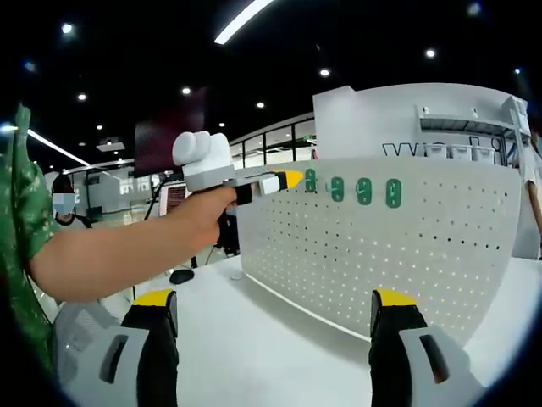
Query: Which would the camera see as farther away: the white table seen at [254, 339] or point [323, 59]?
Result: point [323, 59]
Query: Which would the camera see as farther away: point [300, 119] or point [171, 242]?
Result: point [300, 119]
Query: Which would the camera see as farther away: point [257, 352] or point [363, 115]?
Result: point [363, 115]
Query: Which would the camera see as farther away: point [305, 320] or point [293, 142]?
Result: point [293, 142]
